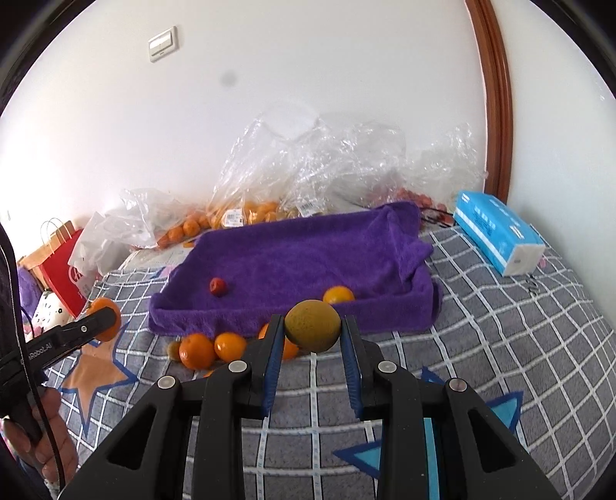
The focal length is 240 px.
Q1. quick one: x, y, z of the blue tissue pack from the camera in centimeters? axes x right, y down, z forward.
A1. [25.1, -4.2, 24.5]

